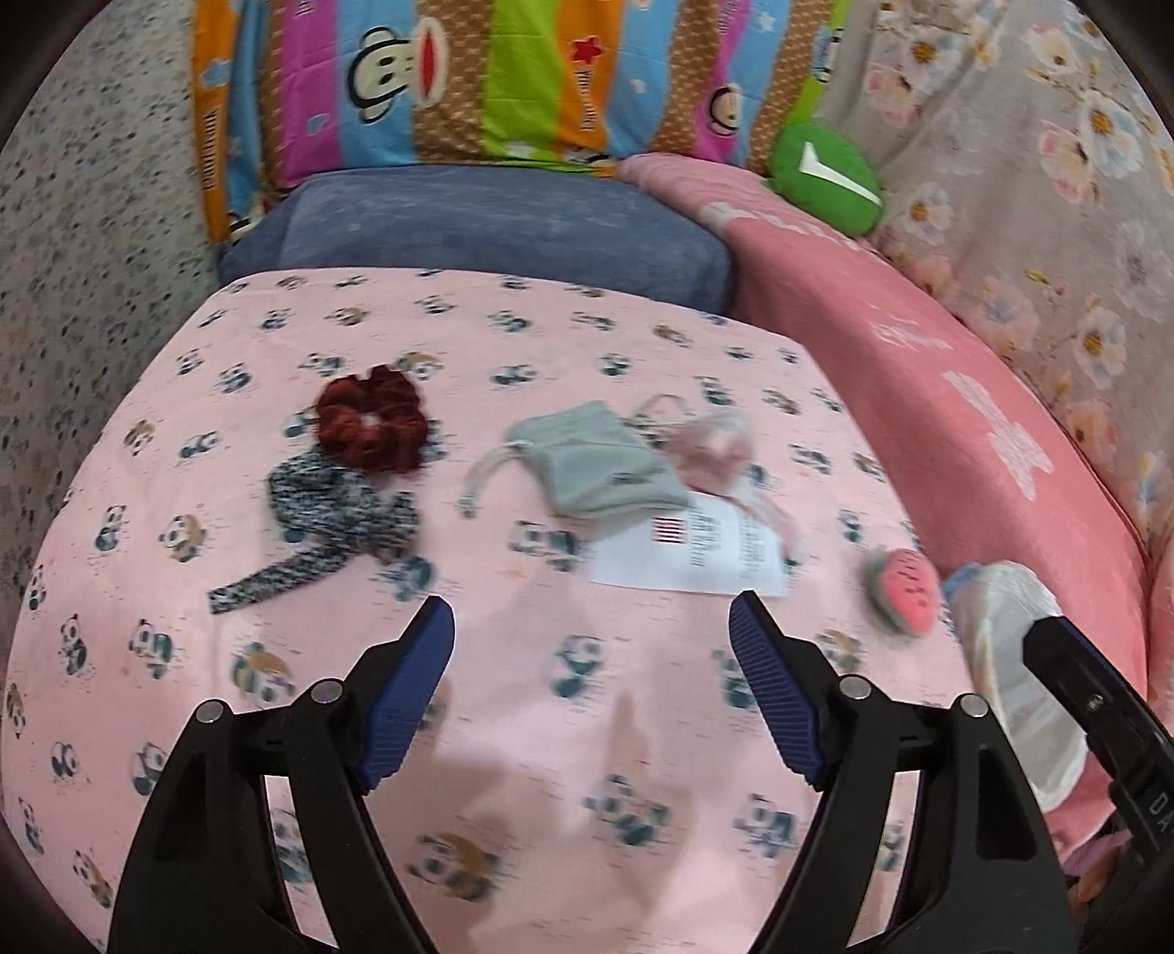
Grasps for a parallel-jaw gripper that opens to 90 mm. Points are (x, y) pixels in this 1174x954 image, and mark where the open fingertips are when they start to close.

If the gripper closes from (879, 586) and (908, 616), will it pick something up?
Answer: No

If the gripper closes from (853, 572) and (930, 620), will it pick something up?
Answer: Yes

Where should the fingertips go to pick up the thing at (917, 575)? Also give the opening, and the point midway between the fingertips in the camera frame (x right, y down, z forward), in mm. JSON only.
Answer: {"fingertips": [[852, 560], [930, 640]], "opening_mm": 89, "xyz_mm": [206, 84, 246]}

